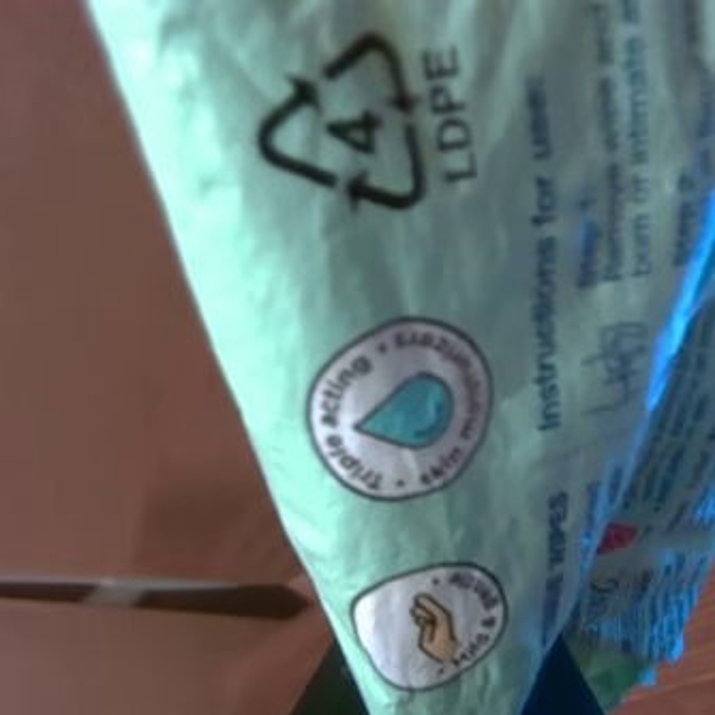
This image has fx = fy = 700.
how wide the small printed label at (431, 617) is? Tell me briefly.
I'd estimate 1.3 cm.
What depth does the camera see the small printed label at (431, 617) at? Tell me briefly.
Looks like 5.9 cm.
